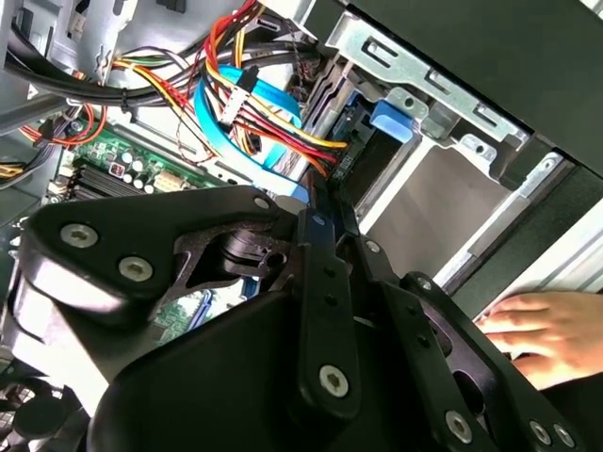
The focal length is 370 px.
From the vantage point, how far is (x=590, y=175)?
5.49 inches

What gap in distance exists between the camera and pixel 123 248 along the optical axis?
0.073m

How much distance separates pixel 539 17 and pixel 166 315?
0.376 meters

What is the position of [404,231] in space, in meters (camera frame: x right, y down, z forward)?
(0.074, 0.005, 0.263)

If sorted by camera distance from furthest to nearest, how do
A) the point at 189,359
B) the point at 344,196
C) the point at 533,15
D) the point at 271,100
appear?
1. the point at 271,100
2. the point at 344,196
3. the point at 533,15
4. the point at 189,359

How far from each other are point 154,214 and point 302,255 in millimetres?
37

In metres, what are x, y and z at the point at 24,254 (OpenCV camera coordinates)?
(-0.050, 0.006, 0.067)

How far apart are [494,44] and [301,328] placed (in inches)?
4.32

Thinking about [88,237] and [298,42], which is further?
[298,42]

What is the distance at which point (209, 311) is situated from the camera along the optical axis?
1.240 ft

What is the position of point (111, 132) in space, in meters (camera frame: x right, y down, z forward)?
(-0.151, -0.074, 0.295)

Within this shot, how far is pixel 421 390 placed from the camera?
0.071m

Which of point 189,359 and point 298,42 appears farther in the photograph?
point 298,42

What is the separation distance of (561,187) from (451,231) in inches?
2.76

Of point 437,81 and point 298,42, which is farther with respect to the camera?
point 298,42

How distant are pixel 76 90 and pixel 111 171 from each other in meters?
0.090

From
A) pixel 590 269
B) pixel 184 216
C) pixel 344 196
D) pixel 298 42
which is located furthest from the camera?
pixel 590 269

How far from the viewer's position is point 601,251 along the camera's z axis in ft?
1.205

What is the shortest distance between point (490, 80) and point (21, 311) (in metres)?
0.145

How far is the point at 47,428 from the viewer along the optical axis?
0.302 m

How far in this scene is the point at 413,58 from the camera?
0.405ft

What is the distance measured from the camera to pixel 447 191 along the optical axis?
0.231 meters

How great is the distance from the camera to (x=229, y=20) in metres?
0.152
